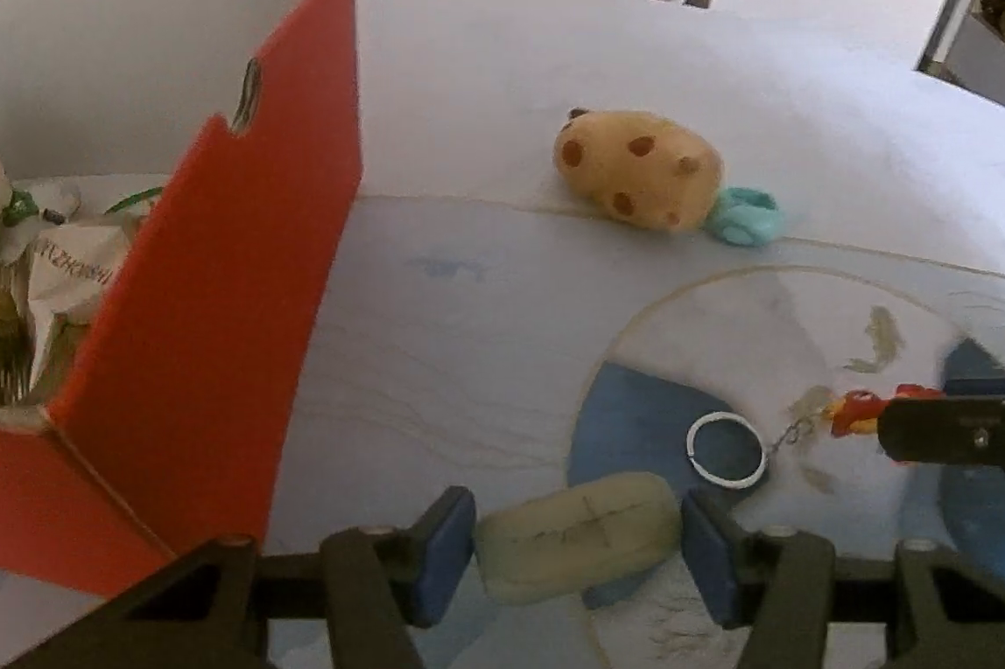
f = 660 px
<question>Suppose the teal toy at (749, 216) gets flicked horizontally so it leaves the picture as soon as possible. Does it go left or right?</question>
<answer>right</answer>
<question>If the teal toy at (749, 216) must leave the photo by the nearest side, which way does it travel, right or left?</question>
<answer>right</answer>
